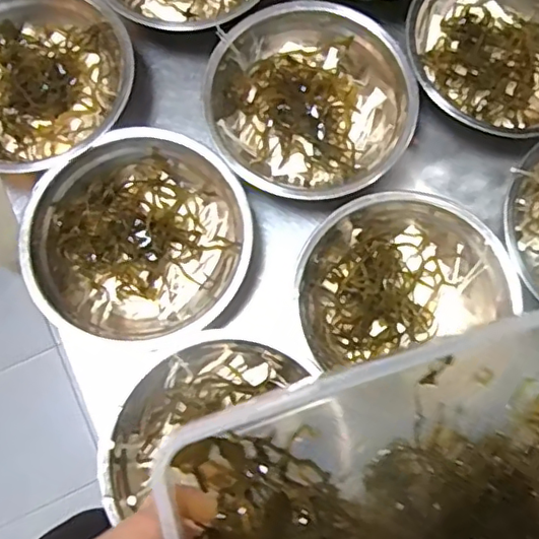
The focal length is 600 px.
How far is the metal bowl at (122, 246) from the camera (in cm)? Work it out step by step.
Endpoints: (19, 233), (254, 233)
Real size ≈ 21.1 cm
Size in the image = 254 - 19 = 235 px
Distance = focal length × real size / size in the image = 600 × 21.1 / 235 = 53.9 cm
